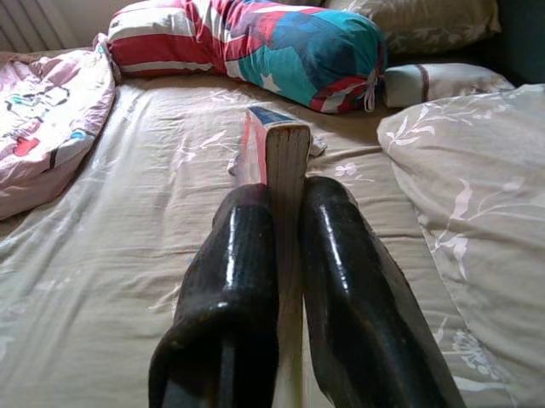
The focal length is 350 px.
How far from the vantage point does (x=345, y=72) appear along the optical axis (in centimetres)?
67.0

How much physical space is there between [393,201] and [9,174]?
2.253ft

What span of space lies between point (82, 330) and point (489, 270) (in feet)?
1.658

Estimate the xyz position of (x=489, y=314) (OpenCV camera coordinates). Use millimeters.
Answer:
(232, 119, 350)

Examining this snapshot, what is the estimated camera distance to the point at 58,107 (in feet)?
2.973

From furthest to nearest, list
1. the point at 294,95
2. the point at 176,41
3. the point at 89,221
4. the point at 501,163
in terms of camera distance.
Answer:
the point at 176,41 → the point at 294,95 → the point at 89,221 → the point at 501,163

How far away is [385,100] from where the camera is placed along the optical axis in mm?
733

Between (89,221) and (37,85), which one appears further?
(37,85)

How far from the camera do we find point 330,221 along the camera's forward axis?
7.2cm

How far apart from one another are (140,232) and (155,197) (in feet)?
0.286

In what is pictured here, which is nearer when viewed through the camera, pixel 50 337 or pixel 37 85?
pixel 50 337

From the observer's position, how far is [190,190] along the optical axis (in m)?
0.643

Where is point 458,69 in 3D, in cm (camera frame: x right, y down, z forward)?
(43.4, -30.2, 76.0)

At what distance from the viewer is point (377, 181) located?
593mm

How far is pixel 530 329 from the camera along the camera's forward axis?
313 millimetres

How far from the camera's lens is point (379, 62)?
696mm

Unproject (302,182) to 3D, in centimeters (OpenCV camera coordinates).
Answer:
(0.9, -0.5, 8.8)

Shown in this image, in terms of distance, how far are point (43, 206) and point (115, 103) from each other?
1.319ft

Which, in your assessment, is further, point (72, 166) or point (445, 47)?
point (445, 47)

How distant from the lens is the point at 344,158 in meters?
0.652

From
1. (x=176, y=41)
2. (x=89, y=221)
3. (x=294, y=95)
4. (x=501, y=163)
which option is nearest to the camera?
(x=501, y=163)

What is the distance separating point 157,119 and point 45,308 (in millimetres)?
510

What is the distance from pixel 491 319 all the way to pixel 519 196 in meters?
0.154
